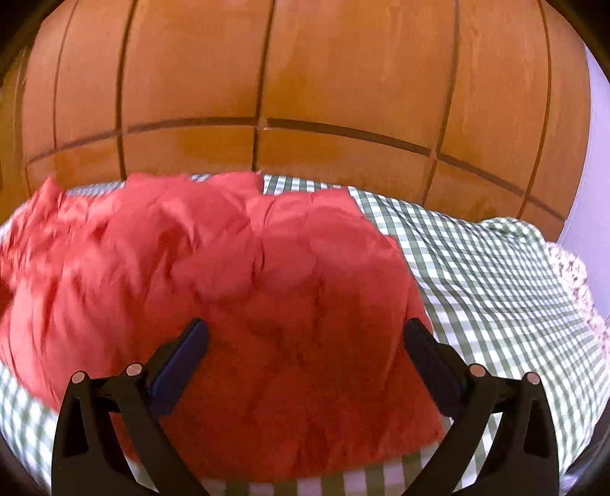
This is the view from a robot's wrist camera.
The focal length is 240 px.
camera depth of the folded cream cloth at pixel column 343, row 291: Not in frame
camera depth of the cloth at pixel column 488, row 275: 321 millimetres
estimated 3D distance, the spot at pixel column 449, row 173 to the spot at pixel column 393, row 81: 252 millimetres
